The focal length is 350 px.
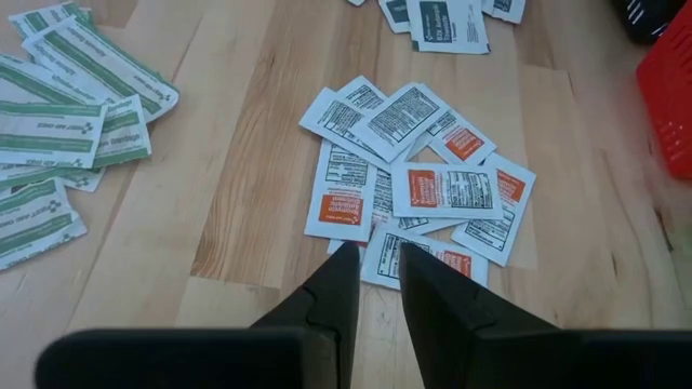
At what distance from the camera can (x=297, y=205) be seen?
0.186 meters

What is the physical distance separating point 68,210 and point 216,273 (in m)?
0.080

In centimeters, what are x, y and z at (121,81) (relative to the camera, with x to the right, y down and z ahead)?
(-12.7, -6.5, 19.9)

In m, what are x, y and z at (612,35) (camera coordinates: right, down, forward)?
(0.208, -0.124, 0.270)

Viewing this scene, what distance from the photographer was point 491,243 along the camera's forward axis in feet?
0.611

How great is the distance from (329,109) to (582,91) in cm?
17.9

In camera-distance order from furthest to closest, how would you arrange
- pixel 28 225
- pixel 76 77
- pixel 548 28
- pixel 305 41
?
pixel 548 28 > pixel 305 41 > pixel 76 77 > pixel 28 225

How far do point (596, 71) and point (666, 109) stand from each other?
0.168 feet

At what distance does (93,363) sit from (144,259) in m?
0.148

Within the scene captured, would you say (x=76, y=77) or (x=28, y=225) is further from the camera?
(x=76, y=77)

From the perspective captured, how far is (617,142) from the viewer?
0.226 meters

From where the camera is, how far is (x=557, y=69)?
0.248 metres

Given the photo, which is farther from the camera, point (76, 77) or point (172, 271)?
point (76, 77)

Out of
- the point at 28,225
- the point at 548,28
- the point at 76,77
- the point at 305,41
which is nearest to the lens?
the point at 28,225

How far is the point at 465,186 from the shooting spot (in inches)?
7.71

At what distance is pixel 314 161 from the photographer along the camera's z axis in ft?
0.649

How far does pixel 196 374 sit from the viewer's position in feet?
0.120

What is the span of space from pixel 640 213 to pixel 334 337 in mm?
232

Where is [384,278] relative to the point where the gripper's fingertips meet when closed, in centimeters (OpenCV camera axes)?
(0.9, 2.2, 6.3)

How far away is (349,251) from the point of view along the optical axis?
99 millimetres

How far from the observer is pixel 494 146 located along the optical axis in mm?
212

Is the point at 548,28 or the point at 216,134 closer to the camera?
the point at 216,134

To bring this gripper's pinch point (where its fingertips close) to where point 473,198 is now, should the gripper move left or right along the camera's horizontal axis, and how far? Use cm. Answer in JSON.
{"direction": "right", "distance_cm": 6.1}

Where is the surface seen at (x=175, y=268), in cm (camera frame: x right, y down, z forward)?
(-8.0, 3.5, 16.6)

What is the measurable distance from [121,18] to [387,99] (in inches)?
7.12

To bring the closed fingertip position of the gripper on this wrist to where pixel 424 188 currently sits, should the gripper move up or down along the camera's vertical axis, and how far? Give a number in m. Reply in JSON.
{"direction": "up", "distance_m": 0.022}

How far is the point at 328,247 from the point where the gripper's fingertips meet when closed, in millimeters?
72
